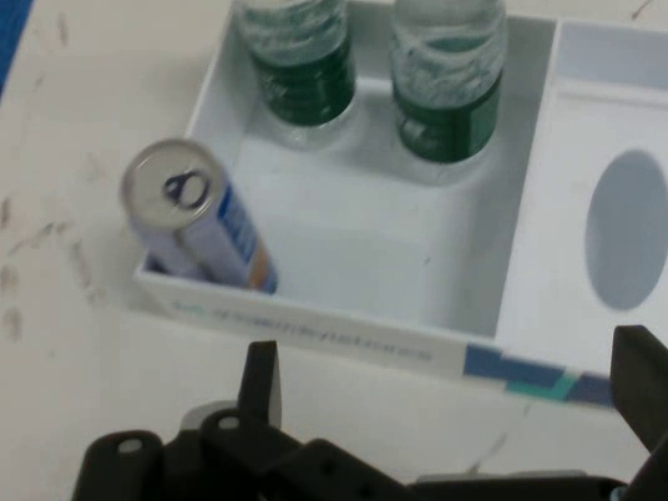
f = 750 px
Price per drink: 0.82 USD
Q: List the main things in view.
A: Two bottles, a can, a white box, a black gripper
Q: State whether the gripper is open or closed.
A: Open
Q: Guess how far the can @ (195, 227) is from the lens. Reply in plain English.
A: Approximately 35.2 cm.
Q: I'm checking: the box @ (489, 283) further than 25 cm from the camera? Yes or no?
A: yes
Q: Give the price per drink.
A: 0.82 USD
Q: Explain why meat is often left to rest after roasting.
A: Resting lets the juices settle back into the meat so it stays moist when cut.
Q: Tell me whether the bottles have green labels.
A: Yes, the bottles have green labels.
